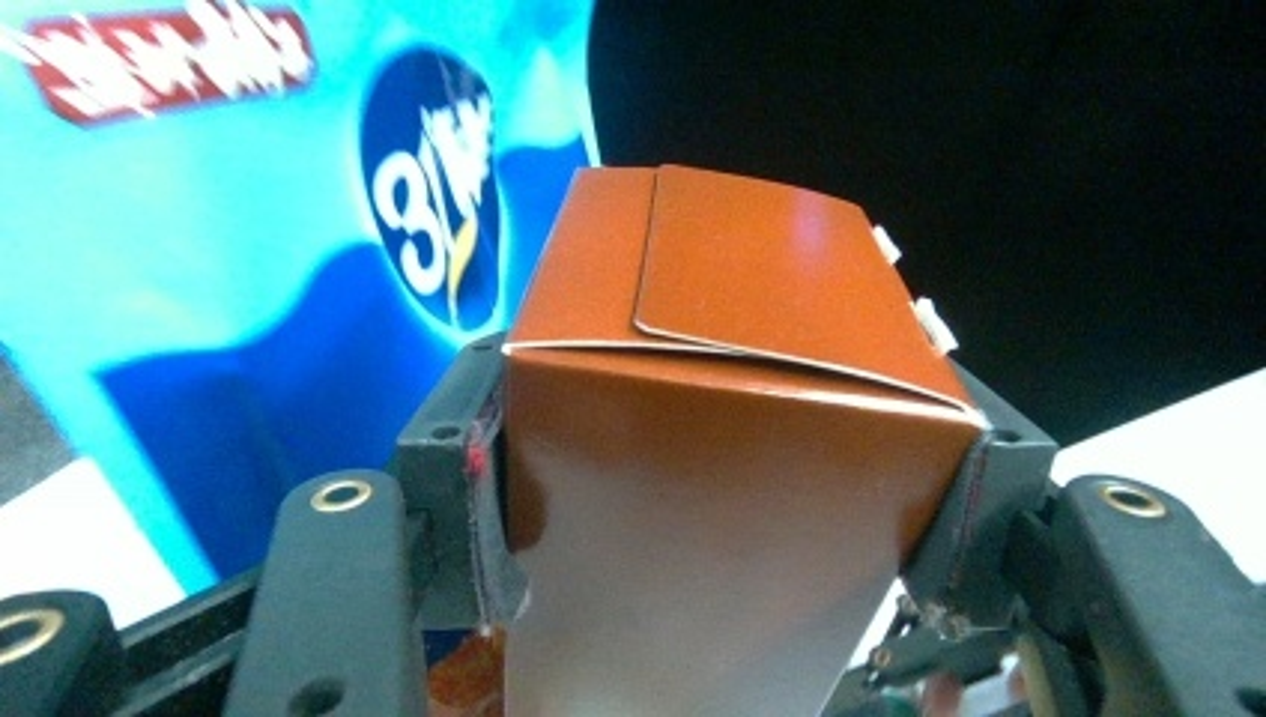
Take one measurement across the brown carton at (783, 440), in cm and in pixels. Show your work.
Real size ≈ 5.4 cm
Edges: (509, 440), (971, 440)
Size in pixels = 971 - 509 = 462 px
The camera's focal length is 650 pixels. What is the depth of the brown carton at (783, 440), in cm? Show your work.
Distance from the camera = focal length · real size / size in pixels = 650 · 5.4 / 462 = 7.6 cm
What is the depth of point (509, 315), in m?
0.17
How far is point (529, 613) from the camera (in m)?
0.09
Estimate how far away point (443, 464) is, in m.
0.07
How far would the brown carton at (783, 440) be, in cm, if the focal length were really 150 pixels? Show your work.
Distance from the camera = focal length · real size / size in pixels = 150 · 5.4 / 462 = 1.8 cm
